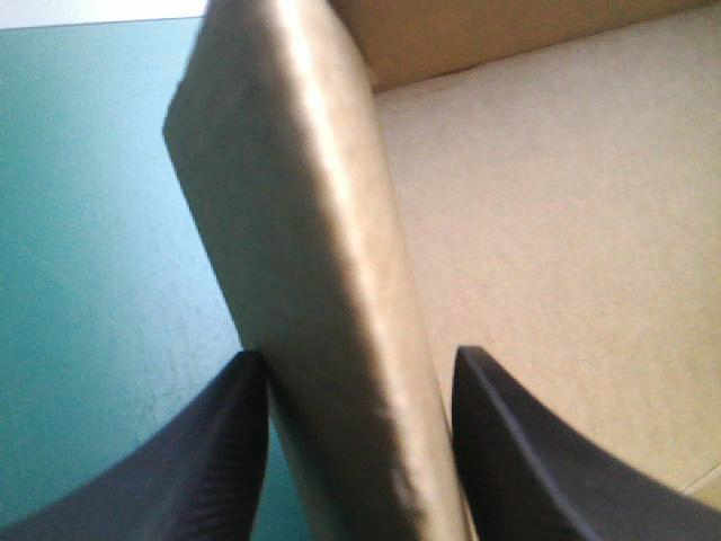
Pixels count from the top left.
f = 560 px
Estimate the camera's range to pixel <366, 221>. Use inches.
Its depth is about 3 in.
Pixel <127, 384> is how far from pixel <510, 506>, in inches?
It comes to 13 in.
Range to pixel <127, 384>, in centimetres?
Around 36 cm.
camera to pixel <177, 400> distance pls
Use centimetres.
Approximately 37 cm.
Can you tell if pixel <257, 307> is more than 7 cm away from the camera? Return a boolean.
true
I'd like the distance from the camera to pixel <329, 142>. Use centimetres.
That's 8 cm.
